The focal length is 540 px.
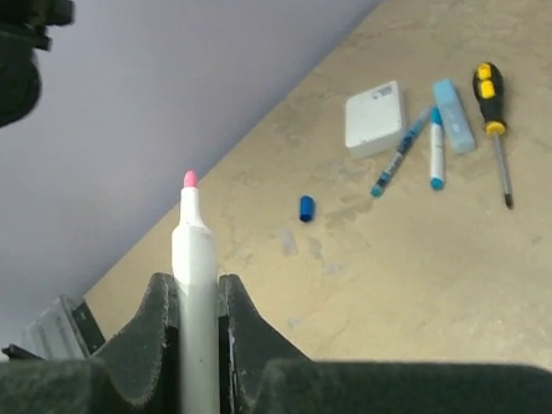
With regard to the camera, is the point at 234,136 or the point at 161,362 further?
the point at 234,136

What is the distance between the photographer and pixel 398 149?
637 mm

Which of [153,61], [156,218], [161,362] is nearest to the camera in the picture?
[161,362]

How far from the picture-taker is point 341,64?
842 mm

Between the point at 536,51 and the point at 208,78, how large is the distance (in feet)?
1.408

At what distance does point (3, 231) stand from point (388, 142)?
52.4 cm

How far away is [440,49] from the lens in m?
0.734

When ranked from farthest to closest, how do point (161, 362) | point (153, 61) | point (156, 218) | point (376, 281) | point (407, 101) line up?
point (156, 218)
point (153, 61)
point (407, 101)
point (376, 281)
point (161, 362)

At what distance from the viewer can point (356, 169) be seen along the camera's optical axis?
663 millimetres

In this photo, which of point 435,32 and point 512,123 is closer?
point 512,123

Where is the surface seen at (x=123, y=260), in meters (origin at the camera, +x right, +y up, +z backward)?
(-0.230, -0.081, -0.798)

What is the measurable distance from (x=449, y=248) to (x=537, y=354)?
0.411 ft

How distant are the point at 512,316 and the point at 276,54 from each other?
1.812 feet

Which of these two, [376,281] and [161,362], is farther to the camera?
[376,281]

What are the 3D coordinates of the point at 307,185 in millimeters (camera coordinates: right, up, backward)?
(38, 27, -688)

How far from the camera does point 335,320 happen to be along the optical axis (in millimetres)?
535

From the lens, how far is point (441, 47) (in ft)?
2.411

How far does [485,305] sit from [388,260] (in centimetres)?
10.5

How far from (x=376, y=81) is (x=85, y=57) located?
15.76 inches

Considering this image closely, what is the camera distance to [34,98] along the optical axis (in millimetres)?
357

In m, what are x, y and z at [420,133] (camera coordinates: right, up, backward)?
(0.165, 0.085, -0.645)

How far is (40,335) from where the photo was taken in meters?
0.763

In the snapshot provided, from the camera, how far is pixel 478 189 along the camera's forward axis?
1.807ft
